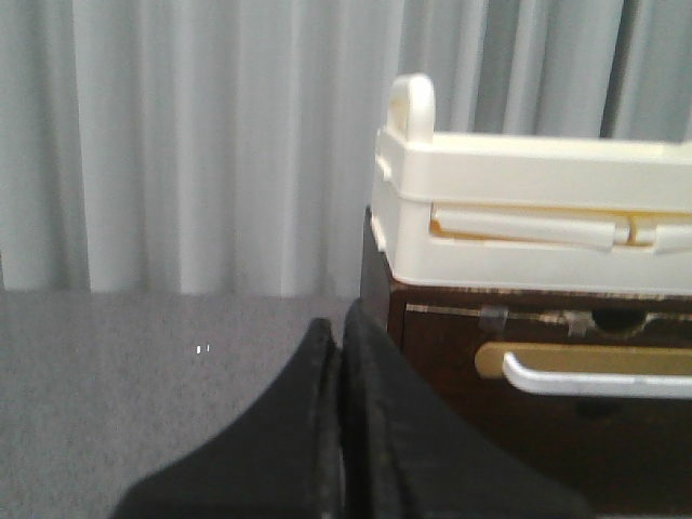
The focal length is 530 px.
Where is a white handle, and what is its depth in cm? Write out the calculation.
Pixel: (412, 102)
Opposite edges: (409, 141), (413, 75)
Span in pixels = √((413 - 409)² + (141 - 75)²) = 66 px
Physical span ≈ 5.0 cm
Depth = focal length · physical span / span in pixels = 530 · 5.0 / 66 = 40.2 cm
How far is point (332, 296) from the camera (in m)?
0.87
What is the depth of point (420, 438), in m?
0.07
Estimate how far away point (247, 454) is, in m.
0.06
